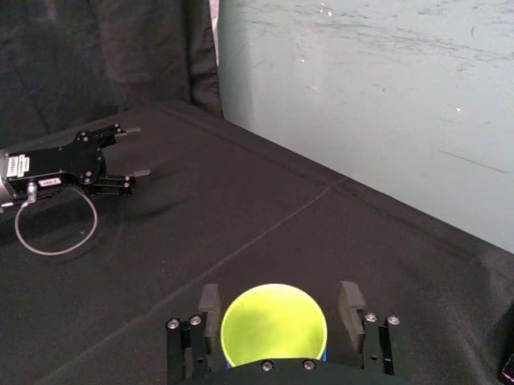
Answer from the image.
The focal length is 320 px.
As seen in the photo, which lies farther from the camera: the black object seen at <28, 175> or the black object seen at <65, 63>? the black object seen at <65, 63>
